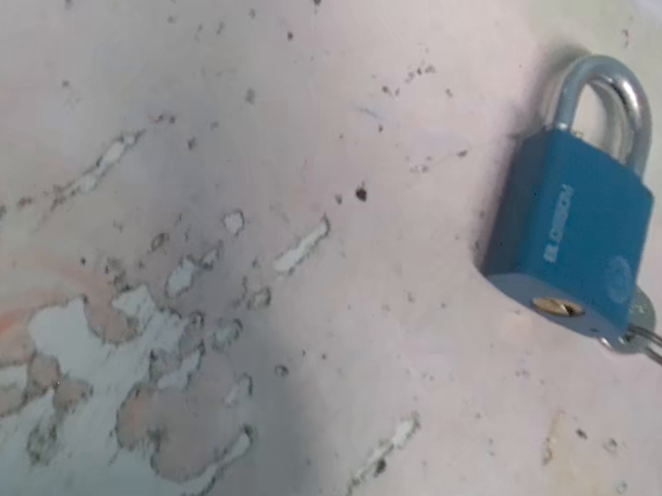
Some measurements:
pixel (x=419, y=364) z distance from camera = 14.3 centimeters
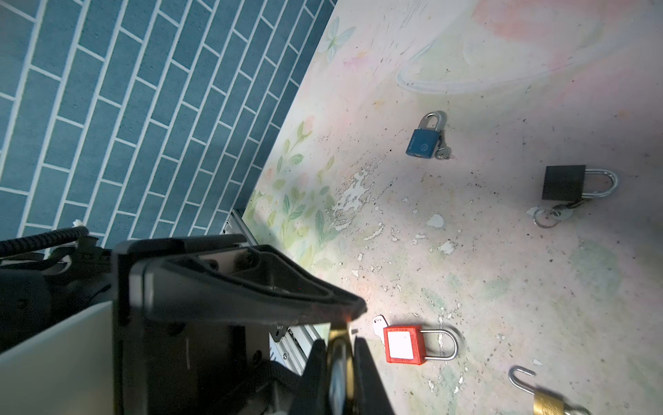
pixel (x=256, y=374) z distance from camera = 12.8 centimeters
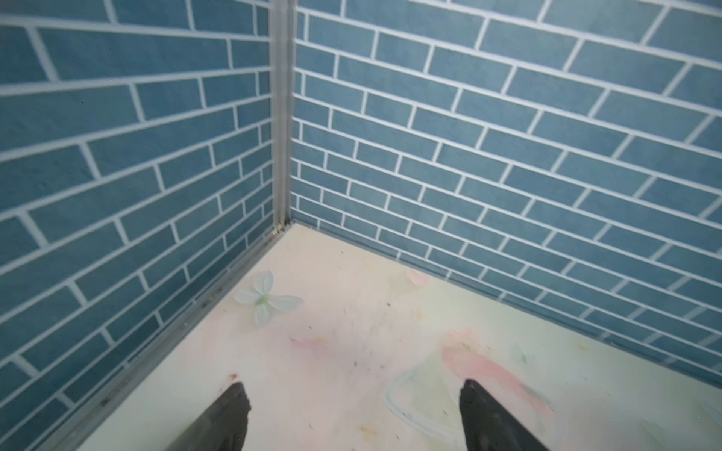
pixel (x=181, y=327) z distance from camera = 40.3 centimeters
